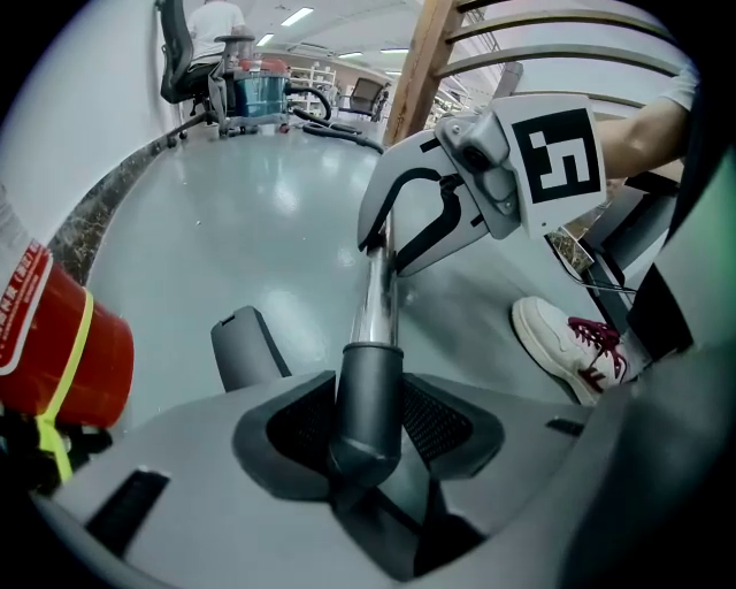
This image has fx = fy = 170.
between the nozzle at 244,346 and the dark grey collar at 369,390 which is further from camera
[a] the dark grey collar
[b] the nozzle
[b]
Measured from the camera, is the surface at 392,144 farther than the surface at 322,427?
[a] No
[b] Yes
[b]
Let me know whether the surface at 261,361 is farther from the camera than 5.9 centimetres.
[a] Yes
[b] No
[a]
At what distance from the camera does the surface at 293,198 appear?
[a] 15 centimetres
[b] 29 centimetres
[b]
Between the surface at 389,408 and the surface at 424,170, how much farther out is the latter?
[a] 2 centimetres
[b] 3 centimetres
[b]
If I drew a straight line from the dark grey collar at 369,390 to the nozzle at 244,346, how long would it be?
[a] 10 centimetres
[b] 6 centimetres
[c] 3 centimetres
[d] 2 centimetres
[a]
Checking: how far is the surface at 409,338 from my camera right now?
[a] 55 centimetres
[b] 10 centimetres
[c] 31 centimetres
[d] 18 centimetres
[d]
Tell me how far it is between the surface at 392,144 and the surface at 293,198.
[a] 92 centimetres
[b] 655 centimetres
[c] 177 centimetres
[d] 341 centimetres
[a]
